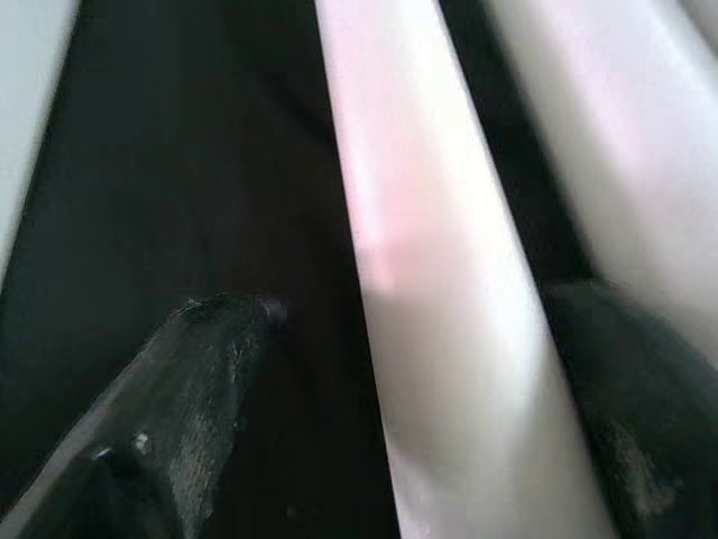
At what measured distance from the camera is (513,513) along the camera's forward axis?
7.0 cm

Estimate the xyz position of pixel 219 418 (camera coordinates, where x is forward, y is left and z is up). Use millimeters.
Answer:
(72, 23, -25)

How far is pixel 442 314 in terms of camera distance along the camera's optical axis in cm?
8.3

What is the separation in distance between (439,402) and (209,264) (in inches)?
2.80

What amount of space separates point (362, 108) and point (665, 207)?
64 mm

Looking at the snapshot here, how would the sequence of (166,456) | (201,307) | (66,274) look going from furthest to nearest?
(66,274), (201,307), (166,456)

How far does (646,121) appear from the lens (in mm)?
90

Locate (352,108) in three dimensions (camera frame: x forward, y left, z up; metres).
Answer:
(0.105, 0.002, 0.036)

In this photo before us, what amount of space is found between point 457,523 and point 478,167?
2.64 inches

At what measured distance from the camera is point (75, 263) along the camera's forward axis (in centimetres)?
12.3

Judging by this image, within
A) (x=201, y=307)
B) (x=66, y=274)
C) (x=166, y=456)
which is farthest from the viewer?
(x=66, y=274)

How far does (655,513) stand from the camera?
0.060 meters

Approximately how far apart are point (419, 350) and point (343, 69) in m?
0.069

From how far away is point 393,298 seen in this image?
89mm

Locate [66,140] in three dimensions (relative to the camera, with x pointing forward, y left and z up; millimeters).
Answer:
(135, 88, 37)

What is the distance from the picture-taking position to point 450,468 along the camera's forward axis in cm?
7.5

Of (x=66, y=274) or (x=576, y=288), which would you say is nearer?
(x=576, y=288)

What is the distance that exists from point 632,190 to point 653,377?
43 mm

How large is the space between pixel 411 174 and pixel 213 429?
6.0 cm

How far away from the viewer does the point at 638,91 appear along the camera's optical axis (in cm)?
9.2

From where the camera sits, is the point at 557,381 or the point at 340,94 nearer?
the point at 557,381

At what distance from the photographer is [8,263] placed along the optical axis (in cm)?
12.1
